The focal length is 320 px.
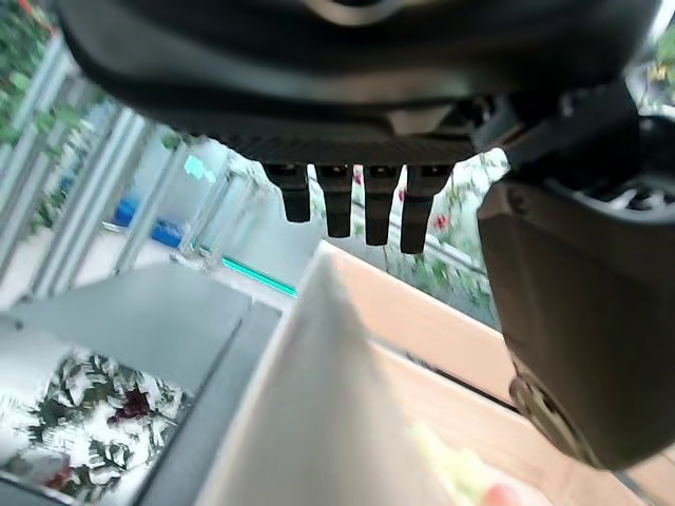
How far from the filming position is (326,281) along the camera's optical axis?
182 millimetres

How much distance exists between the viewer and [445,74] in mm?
53

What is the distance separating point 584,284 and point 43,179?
2.888 ft

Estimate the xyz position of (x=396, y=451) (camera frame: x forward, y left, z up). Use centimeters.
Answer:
(10.3, -1.4, -6.1)

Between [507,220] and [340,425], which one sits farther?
[340,425]

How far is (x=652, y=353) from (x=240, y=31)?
3.73 inches

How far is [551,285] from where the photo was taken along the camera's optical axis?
0.072 metres

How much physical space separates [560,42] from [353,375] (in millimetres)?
111

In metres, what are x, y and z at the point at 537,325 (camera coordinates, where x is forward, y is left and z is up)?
(0.081, -0.047, -0.016)

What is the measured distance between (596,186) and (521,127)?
0.062ft

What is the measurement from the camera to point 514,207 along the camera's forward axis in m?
0.071

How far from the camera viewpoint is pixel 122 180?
66.2 cm

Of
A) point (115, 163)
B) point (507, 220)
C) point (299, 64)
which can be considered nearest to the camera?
point (299, 64)

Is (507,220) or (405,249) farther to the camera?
(405,249)

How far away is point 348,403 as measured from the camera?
0.110 m

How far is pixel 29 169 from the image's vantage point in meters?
0.599

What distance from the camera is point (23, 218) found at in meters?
0.630

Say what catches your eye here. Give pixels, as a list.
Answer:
- crate wall [317,378]
